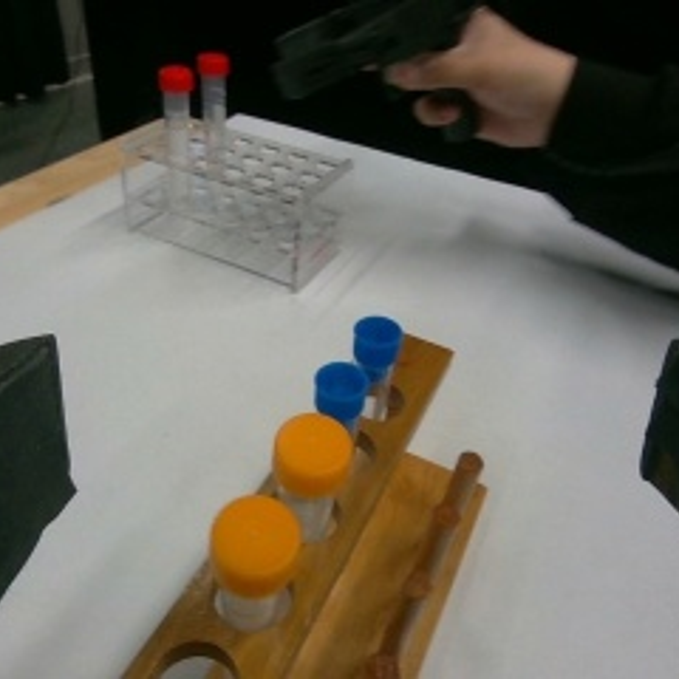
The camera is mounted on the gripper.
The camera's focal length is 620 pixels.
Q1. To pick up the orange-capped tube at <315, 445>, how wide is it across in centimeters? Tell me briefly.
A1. Just about 1.8 cm.

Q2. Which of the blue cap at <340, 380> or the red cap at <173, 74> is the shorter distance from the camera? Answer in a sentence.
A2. The blue cap is closer to the camera.

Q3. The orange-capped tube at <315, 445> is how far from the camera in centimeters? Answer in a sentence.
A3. That's 16.1 cm.

